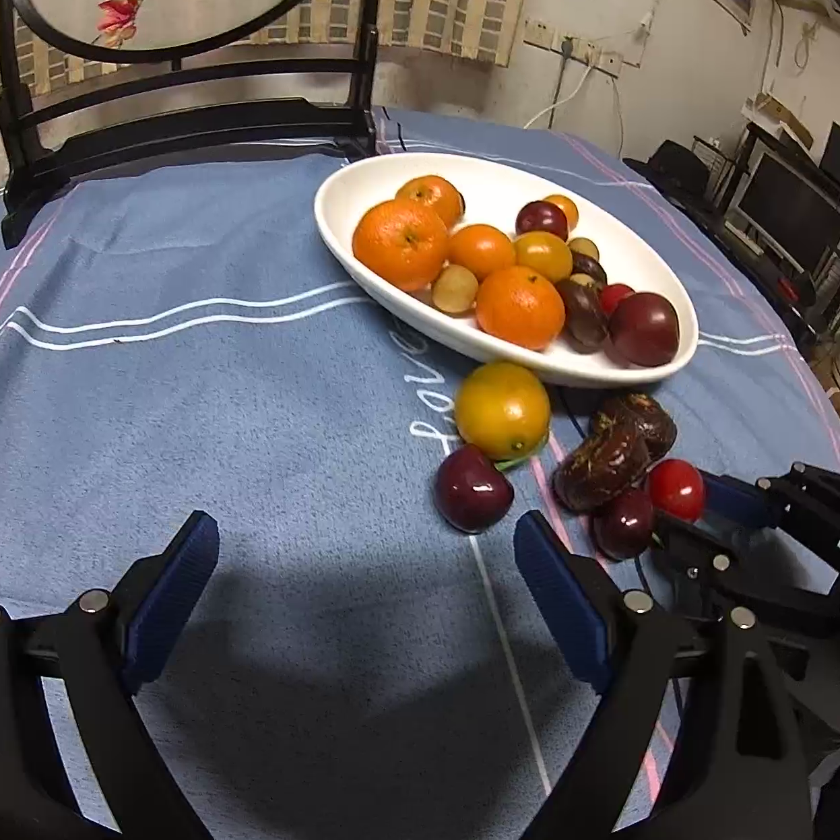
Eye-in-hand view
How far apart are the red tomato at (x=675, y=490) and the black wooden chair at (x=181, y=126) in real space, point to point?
It's about 0.447 m.
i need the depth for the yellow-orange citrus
Close to 0.142 m.
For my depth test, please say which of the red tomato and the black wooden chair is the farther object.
I think the black wooden chair.
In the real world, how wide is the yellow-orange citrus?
Maybe 0.039 m.
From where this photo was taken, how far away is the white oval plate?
Around 0.214 m.
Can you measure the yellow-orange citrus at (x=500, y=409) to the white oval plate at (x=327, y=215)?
roughly 0.148 m
